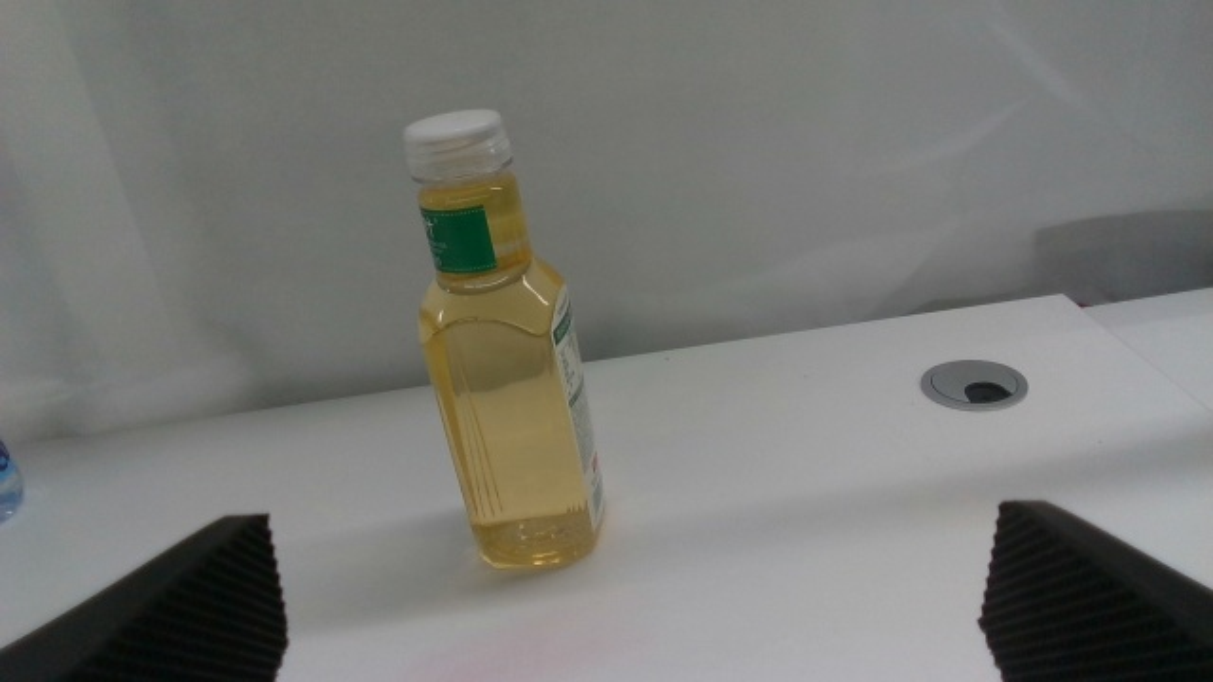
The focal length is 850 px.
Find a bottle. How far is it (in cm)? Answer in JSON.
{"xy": [499, 338], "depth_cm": 33.4}
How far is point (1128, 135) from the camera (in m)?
0.578
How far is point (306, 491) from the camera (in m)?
0.488
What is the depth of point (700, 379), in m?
0.542
